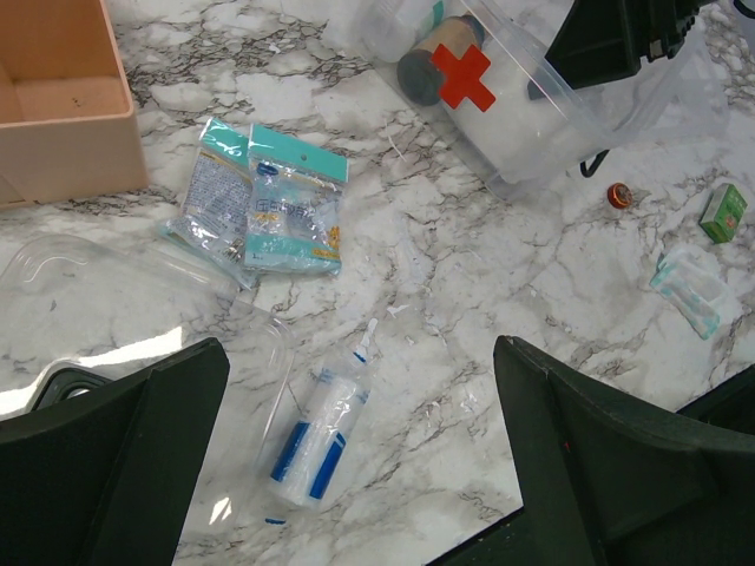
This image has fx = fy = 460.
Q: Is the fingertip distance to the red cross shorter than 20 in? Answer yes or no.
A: Yes
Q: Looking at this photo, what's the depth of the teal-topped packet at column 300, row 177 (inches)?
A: 12.7
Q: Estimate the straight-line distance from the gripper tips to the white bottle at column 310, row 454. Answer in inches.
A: 6.1
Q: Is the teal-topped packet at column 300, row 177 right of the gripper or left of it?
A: left
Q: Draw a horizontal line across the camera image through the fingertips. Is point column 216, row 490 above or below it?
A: Below
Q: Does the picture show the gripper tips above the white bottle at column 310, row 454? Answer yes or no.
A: Yes
